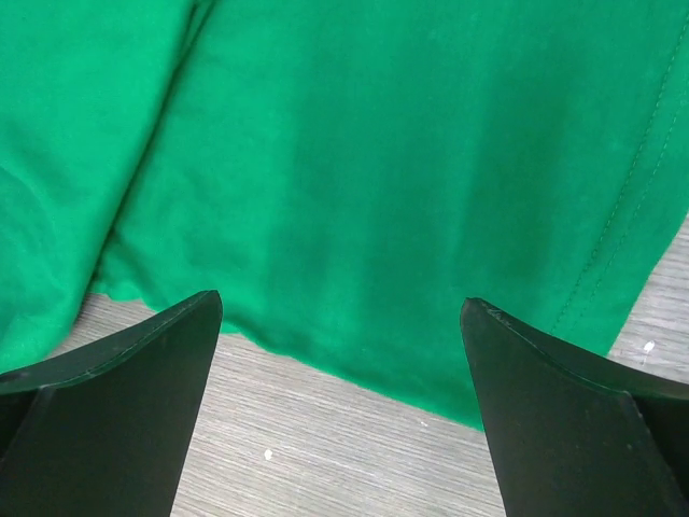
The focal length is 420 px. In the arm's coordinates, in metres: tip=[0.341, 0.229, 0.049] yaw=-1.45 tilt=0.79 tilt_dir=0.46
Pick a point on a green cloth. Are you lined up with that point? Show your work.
Green cloth: at (352, 166)
Spot straight below the gripper: (359, 293)
Error right in the image ≈ -0.004 m
Error up in the image ≈ 0.051 m
Image right, in the arm's axes = (cos(yaw), sin(yaw)) = (cos(-1.45), sin(-1.45)) = (0.121, -0.993)
Image up, in the arm's axes = (-sin(yaw), cos(yaw)) = (0.993, 0.121)
Move = error right × image right + error up × image up = -0.004 × (0.121, -0.993) + 0.051 × (0.993, 0.121) = (0.050, 0.010) m
New position = tip + move = (0.341, 0.229) + (0.050, 0.010) = (0.391, 0.239) m
Length of the move = √(0.050² + 0.010²) = 0.051 m
Lined up (within 0.02 m)? 0.051 ≥ 0.02, so no
